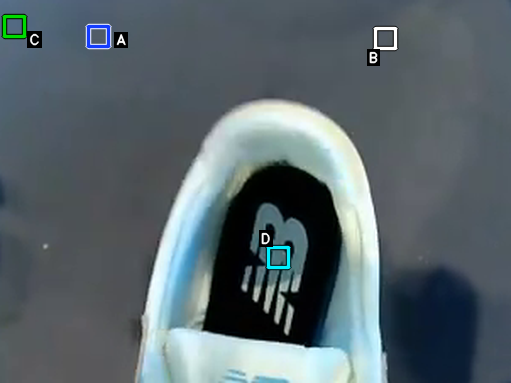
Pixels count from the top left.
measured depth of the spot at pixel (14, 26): 26.9 centimeters
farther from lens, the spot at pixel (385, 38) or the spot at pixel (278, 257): The spot at pixel (385, 38)
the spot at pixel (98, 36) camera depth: 25.4 centimeters
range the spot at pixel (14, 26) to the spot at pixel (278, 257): 33.6 centimeters
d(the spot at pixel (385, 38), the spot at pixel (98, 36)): 21.7 centimeters
